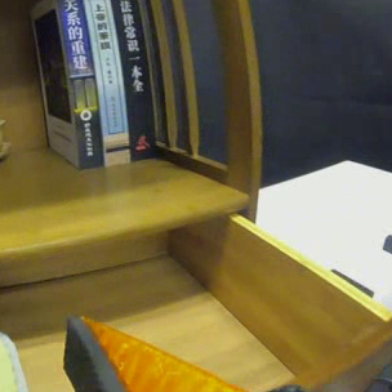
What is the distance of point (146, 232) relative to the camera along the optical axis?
0.336m

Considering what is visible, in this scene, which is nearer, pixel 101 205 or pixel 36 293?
pixel 101 205

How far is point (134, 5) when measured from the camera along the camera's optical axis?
17.65 inches

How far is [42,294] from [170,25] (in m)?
0.359

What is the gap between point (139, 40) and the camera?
0.465 metres

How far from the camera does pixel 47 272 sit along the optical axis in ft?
1.393

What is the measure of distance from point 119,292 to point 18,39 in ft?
1.391

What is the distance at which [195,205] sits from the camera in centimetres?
37.4

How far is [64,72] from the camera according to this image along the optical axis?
1.485 feet

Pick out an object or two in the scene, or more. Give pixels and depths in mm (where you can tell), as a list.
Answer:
- pulled-out drawer (292, 299): 326 mm
- white box (365, 221)

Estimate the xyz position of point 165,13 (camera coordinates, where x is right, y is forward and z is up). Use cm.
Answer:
(-1.5, 43.4, 22.5)

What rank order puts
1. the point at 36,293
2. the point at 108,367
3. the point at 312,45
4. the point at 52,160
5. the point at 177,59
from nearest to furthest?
the point at 108,367
the point at 36,293
the point at 177,59
the point at 52,160
the point at 312,45

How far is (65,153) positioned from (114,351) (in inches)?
17.39

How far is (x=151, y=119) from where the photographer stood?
19.79 inches

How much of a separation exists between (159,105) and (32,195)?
19.8 cm

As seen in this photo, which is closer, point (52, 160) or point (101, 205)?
point (101, 205)

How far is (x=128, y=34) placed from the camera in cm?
45.4

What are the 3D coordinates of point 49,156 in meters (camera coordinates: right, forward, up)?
(-0.195, 0.537, 0.061)
